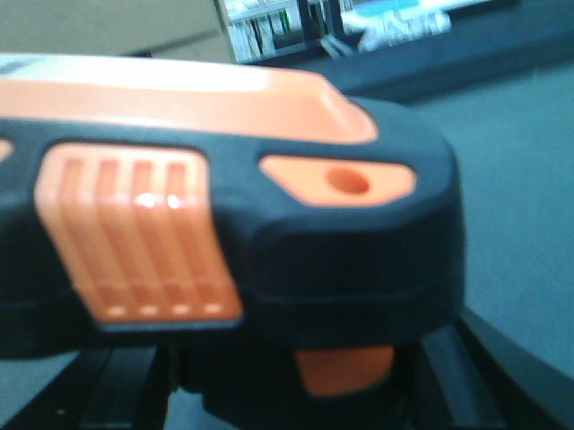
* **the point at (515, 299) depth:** 282 mm
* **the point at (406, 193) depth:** 55 mm
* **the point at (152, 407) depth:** 79 mm
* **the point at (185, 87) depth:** 70 mm
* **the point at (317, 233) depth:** 52 mm
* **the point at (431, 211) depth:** 54 mm
